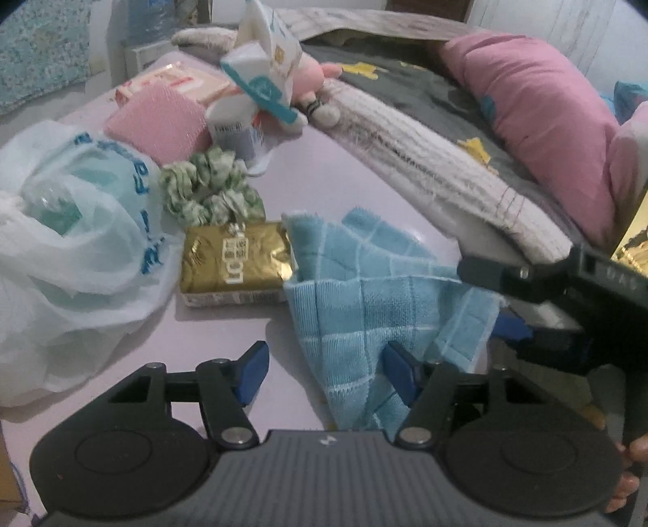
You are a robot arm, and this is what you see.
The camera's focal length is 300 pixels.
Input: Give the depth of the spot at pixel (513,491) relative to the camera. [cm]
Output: I'd say 3.7 centimeters.
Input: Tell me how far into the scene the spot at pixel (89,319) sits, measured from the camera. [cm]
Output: I'd say 13.6 centimeters.
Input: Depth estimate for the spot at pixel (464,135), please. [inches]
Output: Its depth is about 12.5 inches.
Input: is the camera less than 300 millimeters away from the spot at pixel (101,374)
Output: Yes
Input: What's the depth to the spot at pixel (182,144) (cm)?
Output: It's 23.8 centimeters away.
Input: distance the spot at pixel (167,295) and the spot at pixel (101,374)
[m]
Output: About 0.076 meters.
